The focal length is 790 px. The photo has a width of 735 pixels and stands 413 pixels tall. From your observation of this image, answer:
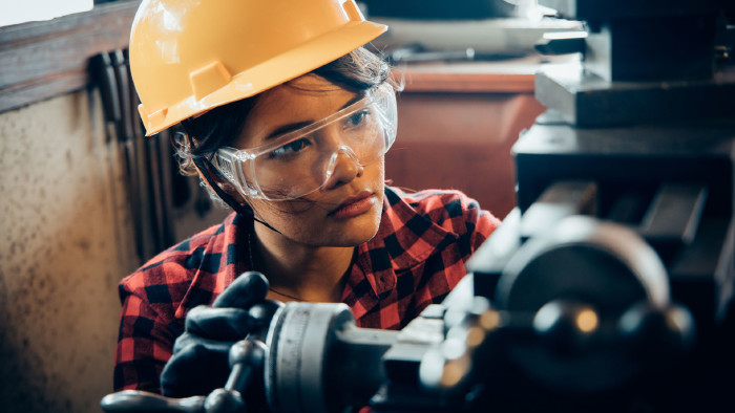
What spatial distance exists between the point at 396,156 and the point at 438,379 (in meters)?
2.55

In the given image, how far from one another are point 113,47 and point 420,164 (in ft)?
3.95

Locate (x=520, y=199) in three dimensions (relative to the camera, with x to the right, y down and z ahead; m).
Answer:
(0.15, -0.01, 0.78)

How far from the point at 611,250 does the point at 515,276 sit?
8 cm

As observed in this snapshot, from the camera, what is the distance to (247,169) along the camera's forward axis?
1407mm

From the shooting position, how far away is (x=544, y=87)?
3.23ft

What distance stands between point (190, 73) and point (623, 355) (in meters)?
1.10

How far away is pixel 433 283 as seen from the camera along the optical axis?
67.3 inches

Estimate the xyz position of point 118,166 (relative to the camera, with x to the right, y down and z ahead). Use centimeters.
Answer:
(-86, -14, 271)

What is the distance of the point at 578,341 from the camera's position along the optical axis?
1.67ft

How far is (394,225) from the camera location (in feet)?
5.73

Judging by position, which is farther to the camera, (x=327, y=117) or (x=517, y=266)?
(x=327, y=117)

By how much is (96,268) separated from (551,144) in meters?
2.13

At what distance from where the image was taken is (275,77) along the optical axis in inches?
53.3

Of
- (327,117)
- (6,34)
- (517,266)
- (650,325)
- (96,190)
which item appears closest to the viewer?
(650,325)

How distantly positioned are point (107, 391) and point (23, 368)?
0.45m

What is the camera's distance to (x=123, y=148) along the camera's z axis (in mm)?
2709

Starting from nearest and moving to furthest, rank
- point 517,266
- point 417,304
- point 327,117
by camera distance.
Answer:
point 517,266, point 327,117, point 417,304

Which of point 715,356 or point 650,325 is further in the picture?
point 715,356

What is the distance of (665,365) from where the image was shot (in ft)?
1.63

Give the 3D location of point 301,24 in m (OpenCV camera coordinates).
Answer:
(-0.12, -0.33, 1.45)

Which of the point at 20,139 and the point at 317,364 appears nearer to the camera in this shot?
the point at 317,364

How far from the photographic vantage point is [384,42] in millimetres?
3533
